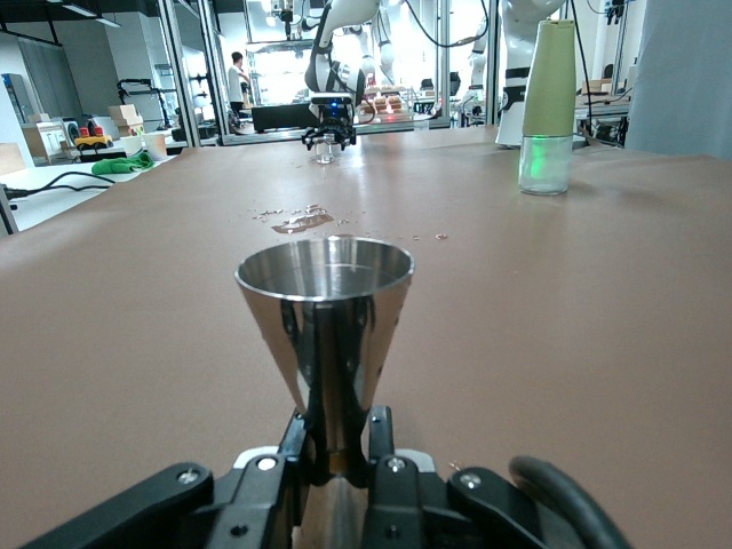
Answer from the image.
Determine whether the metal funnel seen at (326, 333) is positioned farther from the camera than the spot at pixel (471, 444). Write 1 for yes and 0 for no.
0
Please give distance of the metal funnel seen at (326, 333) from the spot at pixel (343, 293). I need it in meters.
0.033 m
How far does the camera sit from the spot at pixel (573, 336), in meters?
0.294 m
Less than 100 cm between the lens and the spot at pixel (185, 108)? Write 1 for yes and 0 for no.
0
